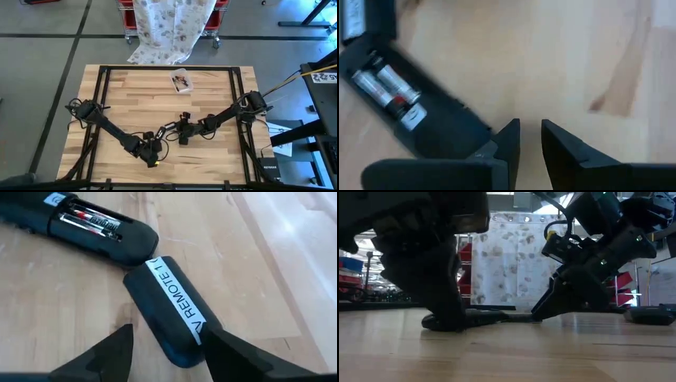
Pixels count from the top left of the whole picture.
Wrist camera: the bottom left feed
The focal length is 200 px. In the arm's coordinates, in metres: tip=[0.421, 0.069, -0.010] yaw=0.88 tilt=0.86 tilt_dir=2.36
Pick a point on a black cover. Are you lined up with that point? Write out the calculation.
Black cover: at (166, 312)
Spot straight below the gripper: (169, 333)
Error right in the image ~ -0.002 m
Error up in the image ~ 0.009 m
Image right, in the arm's axes = (cos(yaw), sin(yaw)) = (cos(0.88), sin(0.88)) = (0.637, 0.771)
Image up, in the arm's axes = (-sin(yaw), cos(yaw)) = (-0.771, 0.637)
Move = error right * image right + error up * image up = -0.002 * (0.637, 0.771) + 0.009 * (-0.771, 0.637) = (-0.008, 0.004) m
New position = tip + move = (0.421, 0.069) + (-0.008, 0.004) = (0.413, 0.073) m
Length of the move = sqrt((-0.008)**2 + 0.004**2) = 0.009 m
Lined up (within 0.02 m)? 0.009 < 0.02, so yes
